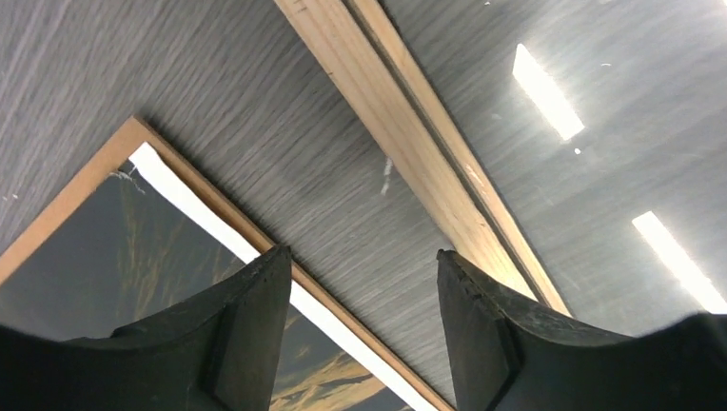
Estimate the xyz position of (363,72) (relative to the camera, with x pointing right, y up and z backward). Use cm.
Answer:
(0.0, 4.1, -12.8)

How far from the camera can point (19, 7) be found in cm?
13.7

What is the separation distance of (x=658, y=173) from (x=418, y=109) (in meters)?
0.083

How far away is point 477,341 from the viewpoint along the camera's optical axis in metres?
0.095

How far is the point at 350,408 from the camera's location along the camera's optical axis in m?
0.244

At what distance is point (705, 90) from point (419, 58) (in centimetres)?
8.5

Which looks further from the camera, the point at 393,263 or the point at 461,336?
the point at 393,263

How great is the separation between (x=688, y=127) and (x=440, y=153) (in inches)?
3.01

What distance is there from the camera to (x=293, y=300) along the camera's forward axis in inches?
7.63

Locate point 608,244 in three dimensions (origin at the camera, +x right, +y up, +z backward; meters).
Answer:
(0.093, -0.015, -0.153)

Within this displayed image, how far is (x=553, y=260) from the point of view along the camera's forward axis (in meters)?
0.161

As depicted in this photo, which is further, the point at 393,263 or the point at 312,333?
the point at 312,333

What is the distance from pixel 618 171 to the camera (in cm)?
13.6

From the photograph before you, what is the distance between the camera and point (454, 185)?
0.481 ft

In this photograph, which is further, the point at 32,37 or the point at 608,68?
the point at 32,37

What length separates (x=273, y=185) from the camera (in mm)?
162

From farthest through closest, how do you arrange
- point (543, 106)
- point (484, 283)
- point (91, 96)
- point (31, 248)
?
point (31, 248) → point (91, 96) → point (543, 106) → point (484, 283)

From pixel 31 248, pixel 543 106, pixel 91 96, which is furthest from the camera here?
pixel 31 248

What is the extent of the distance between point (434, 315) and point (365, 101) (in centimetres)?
10.6

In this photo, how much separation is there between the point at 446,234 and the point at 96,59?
0.141 meters

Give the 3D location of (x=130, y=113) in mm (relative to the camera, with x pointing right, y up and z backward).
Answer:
(-87, 34, -154)

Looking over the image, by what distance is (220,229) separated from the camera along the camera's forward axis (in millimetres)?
175
